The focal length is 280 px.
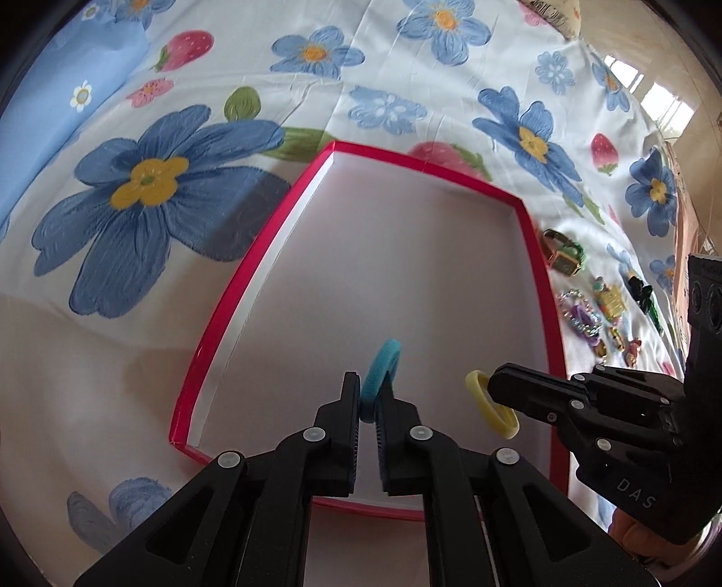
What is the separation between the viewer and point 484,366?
0.172 m

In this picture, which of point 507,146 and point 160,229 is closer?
point 160,229

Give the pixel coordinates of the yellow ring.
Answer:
[490, 407]

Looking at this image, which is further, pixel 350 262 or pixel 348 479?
pixel 350 262

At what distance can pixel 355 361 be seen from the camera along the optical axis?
0.160 metres

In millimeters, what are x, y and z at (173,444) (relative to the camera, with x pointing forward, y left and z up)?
(93, 88, -61)

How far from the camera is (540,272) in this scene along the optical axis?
0.199 m

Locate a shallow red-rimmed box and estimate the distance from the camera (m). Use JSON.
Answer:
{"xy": [253, 267], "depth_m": 0.158}

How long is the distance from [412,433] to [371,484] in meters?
0.073

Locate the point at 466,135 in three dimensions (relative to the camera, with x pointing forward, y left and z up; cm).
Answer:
(33.4, -15.0, 25.7)

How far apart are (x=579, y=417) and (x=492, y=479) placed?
0.062 m

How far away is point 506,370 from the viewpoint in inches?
4.73

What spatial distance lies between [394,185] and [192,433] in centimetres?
25.9

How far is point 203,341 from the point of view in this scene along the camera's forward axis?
0.122m

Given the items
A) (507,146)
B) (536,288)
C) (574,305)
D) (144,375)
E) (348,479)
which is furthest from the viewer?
(507,146)

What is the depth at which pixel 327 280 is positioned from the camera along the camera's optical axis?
7.27 inches

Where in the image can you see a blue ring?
[381, 370]

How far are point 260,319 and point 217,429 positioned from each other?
0.070 meters

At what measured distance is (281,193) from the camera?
0.212 m

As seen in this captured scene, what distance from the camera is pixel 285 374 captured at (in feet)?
0.483
